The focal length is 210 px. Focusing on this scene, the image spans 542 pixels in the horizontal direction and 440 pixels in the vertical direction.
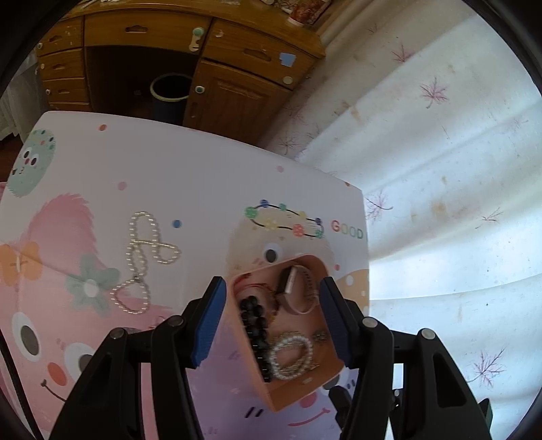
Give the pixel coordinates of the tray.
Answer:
[298, 396]

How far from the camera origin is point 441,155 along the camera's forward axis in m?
0.24

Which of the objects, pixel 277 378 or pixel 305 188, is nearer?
pixel 277 378

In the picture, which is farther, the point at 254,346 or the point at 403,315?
the point at 403,315

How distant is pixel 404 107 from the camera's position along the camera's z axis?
25.9 centimetres

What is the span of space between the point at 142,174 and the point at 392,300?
422mm

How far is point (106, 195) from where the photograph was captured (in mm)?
196

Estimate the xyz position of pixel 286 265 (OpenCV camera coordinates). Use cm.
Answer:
(2.1, 4.8, 27.5)

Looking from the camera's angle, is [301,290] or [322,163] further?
[322,163]

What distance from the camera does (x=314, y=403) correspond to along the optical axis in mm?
241

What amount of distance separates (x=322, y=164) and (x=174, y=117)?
775 millimetres

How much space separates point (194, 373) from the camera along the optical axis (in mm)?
191

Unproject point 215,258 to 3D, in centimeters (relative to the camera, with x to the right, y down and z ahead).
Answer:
(-6.5, 3.4, 24.2)

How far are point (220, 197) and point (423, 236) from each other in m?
0.31

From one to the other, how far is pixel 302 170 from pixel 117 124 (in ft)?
1.02

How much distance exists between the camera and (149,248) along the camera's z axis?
0.21 metres

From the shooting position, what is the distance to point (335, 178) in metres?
0.38

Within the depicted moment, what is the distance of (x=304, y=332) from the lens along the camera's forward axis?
0.866 feet

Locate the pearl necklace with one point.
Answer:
(142, 261)
